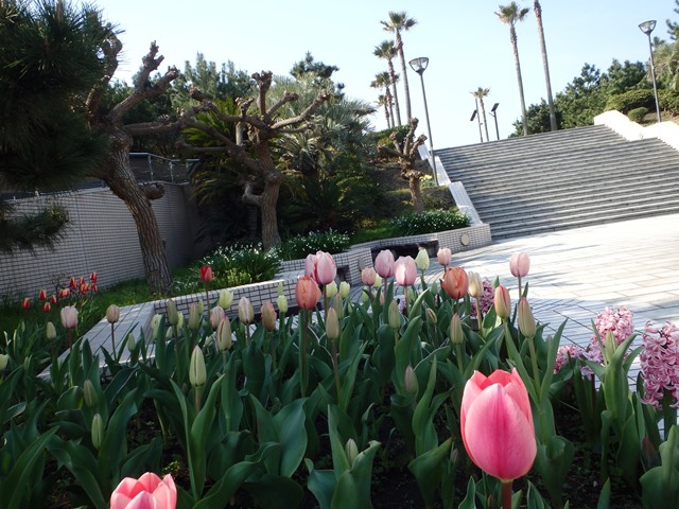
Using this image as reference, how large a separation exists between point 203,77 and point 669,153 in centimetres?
2249

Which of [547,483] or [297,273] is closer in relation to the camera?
[547,483]

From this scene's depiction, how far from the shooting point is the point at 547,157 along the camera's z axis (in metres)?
20.5

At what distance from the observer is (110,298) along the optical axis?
8.52 m

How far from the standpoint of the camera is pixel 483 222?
1573 centimetres

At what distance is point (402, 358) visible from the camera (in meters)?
2.07

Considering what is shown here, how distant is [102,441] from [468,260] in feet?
32.5

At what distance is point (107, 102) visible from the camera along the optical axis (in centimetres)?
902

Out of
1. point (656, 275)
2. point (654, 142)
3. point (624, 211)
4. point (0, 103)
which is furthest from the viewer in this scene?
point (654, 142)

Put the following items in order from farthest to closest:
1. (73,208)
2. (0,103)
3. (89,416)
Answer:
(73,208)
(0,103)
(89,416)

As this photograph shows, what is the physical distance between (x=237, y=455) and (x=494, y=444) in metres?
1.08

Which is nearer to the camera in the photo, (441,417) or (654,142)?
(441,417)

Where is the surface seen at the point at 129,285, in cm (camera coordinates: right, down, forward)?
(-400, 60, 1111)

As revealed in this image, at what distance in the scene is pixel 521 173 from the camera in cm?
1934

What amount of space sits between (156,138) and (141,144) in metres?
1.51

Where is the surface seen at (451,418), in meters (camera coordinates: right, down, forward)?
(0.34, 0.50, 1.79)

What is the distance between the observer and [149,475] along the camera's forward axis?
0.73 m

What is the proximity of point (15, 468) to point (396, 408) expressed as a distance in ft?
3.48

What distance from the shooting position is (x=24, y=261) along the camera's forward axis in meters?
9.08

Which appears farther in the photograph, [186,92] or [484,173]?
[186,92]

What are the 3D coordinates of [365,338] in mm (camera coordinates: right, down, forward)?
(133, 432, 2982)

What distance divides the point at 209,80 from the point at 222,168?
56.3ft

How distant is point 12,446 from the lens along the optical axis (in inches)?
67.1
